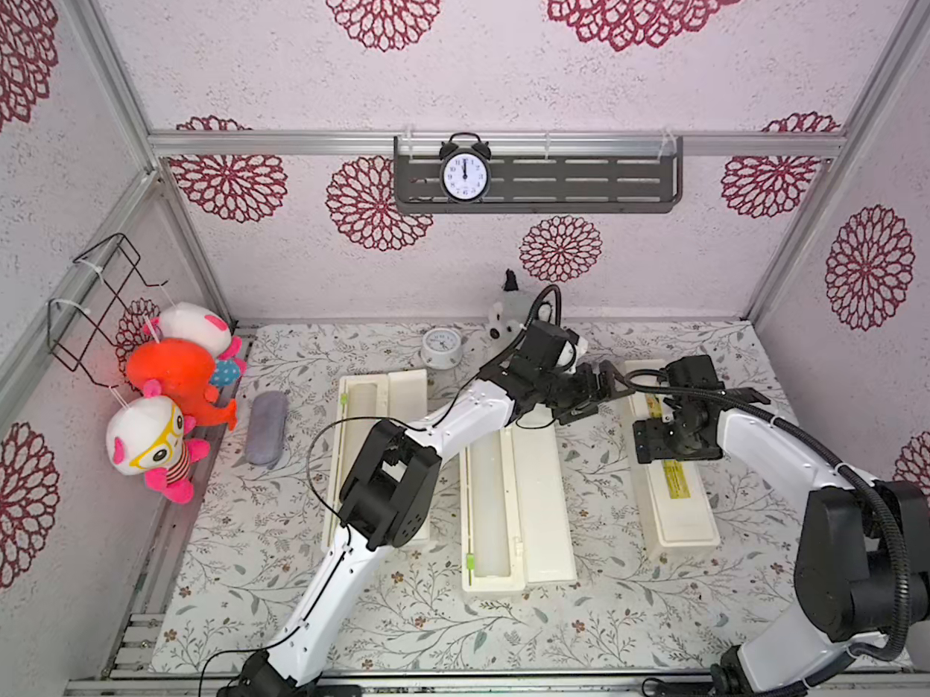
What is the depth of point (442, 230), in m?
1.118
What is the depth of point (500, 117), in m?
0.932
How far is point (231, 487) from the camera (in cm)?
98.2
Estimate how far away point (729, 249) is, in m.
1.146
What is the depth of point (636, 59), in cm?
86.3
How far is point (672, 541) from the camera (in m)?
0.825
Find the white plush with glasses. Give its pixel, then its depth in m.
(145, 436), 0.813 m
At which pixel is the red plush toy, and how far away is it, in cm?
(180, 368), 88.8 cm
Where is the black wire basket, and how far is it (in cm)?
(86, 314), 76.5 cm
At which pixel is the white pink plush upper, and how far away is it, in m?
(182, 319), 0.959 m
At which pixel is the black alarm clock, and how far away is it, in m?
(466, 169), 0.915 m
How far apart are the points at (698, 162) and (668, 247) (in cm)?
18.8
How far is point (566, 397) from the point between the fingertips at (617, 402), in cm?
12.3
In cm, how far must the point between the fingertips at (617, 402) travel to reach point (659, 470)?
13.4
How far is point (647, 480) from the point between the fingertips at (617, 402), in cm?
14.2
